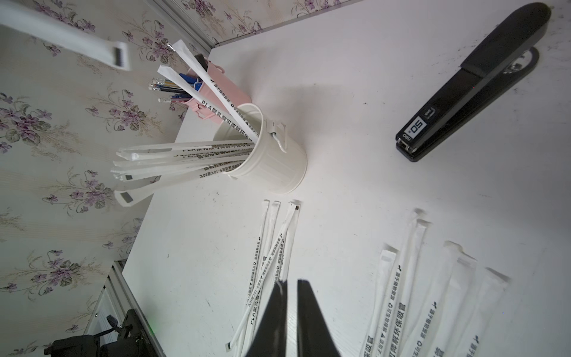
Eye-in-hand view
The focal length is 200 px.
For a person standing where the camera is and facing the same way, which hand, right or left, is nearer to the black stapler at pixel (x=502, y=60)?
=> right
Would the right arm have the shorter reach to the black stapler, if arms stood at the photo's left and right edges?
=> yes
